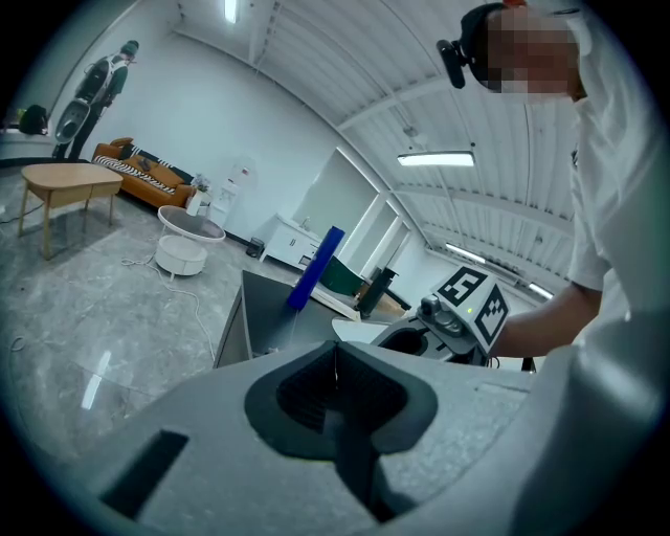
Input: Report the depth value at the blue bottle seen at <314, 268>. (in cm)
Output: Approx. 30.4 centimetres
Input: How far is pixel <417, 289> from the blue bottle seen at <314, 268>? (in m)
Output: Approx. 5.816 metres
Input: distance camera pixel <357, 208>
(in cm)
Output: Approx. 365.4 centimetres
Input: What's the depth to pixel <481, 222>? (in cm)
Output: Approx. 256.5 centimetres
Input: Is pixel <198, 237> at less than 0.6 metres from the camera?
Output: No
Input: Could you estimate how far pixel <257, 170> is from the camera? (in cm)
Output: Approx. 231.1 centimetres
